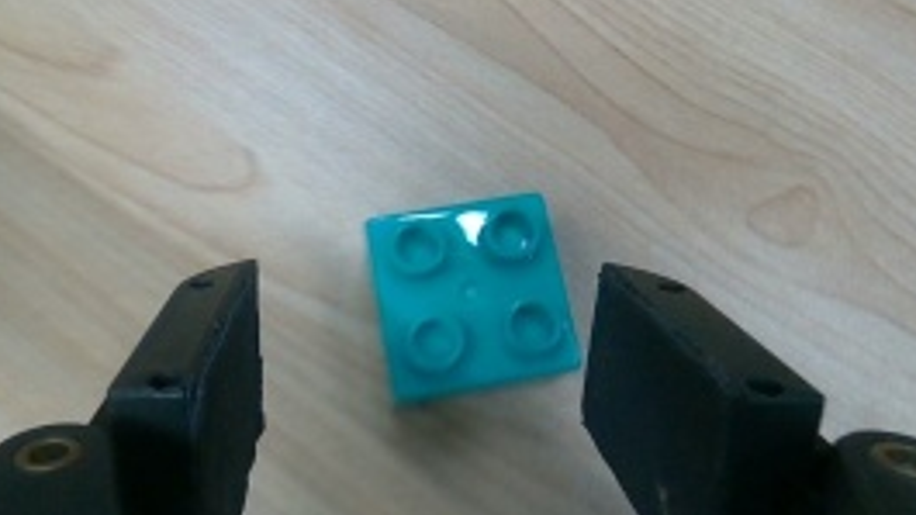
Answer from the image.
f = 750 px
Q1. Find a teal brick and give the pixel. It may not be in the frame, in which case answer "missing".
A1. (471, 295)

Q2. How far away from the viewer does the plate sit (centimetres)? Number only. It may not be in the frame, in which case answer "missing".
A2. missing

